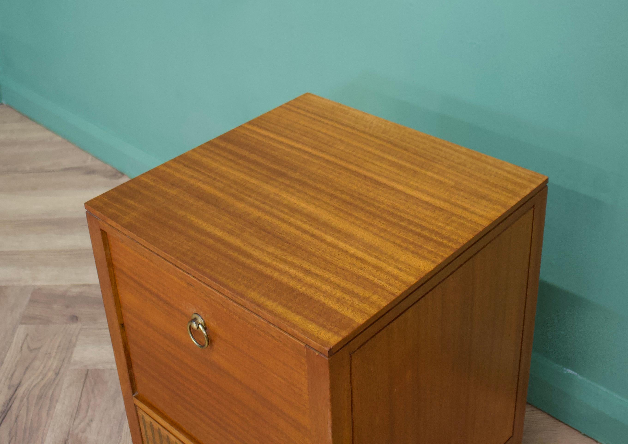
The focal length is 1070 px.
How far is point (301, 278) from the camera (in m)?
1.263
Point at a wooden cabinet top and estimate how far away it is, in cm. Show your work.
Pixel: (318, 213)
Opposite edges: (88, 210), (544, 185)
Size in the image = sqrt((544 - 88)^2 + (210 - 185)^2) = 457 px
Physical size ≈ 58.0 cm
Depth = focal length * physical size / size in the image = 1070 * 58.0 / 457 = 135.8 cm
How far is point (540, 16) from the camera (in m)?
1.476
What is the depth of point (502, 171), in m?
1.410
